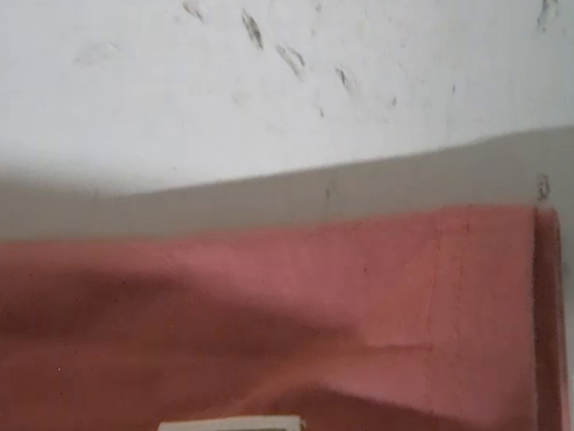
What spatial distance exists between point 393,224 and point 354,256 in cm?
1.3

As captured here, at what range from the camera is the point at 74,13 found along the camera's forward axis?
0.187m

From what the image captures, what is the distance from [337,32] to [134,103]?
63 millimetres

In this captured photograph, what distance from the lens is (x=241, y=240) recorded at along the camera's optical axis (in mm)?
155

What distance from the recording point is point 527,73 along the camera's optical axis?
12.9 centimetres

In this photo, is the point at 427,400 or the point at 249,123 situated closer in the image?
the point at 427,400

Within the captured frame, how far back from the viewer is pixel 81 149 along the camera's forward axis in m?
0.186

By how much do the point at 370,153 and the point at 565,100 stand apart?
53 mm

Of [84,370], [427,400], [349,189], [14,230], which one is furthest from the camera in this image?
[14,230]

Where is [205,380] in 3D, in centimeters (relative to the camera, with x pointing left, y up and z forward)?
(1.9, -4.1, 15.4)

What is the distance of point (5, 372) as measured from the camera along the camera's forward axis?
0.184m

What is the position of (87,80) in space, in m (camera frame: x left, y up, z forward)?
(0.053, 0.036, 0.186)

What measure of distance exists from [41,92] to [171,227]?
5.6 cm

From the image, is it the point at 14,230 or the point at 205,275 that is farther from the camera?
the point at 14,230

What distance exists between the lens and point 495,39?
133 mm

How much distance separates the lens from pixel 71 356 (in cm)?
17.6

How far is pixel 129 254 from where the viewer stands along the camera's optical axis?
0.170 metres

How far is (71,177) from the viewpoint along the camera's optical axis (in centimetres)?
18.8

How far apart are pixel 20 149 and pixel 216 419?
102 millimetres

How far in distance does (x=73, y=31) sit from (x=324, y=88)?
0.258 feet

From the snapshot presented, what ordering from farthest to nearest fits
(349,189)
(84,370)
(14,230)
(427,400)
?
(14,230) > (84,370) > (349,189) > (427,400)

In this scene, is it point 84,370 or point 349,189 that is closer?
point 349,189

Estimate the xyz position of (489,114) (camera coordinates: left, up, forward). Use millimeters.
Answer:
(-53, 25, 133)
